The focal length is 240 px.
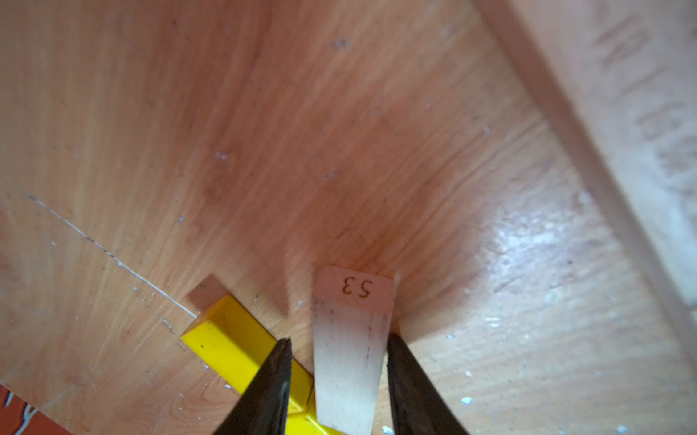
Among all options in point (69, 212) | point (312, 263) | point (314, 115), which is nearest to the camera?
point (314, 115)

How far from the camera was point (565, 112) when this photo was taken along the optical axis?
49 mm

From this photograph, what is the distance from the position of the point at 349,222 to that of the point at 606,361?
8.5 cm

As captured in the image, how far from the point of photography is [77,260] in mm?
139

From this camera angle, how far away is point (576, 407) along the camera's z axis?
0.083 m

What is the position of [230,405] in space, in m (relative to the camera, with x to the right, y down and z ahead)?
(-0.077, 0.125, 0.168)

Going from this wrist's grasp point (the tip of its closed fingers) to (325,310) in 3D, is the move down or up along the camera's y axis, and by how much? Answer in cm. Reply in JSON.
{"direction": "up", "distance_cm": 2.0}

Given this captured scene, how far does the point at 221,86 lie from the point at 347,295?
0.228 feet

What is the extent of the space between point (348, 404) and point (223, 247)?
78 millimetres

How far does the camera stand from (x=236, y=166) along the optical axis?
0.080 m

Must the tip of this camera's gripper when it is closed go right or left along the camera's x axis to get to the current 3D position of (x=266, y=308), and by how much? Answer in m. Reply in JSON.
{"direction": "left", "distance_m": 0.034}

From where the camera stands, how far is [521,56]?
4.8 cm

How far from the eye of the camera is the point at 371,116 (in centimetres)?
6.1

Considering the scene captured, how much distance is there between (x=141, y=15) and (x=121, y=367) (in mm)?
245

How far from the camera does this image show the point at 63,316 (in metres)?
0.184

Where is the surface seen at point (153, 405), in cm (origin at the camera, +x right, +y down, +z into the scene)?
(-16.8, 16.0, 21.7)

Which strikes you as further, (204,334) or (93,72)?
(204,334)

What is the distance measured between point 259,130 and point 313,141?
0.056 ft

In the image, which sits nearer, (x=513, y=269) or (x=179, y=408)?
(x=513, y=269)

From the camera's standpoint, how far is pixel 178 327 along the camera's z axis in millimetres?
139

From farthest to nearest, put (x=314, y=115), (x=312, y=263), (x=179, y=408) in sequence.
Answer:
(x=179, y=408), (x=312, y=263), (x=314, y=115)

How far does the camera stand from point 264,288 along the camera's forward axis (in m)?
0.102

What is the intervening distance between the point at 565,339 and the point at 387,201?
66 millimetres

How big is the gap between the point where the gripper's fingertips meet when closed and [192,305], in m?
0.082

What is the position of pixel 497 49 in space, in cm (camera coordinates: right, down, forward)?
(3.1, -3.0, 4.8)

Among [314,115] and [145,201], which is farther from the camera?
[145,201]

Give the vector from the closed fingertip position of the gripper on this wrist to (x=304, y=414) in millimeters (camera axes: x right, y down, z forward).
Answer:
(-18, 36, 17)
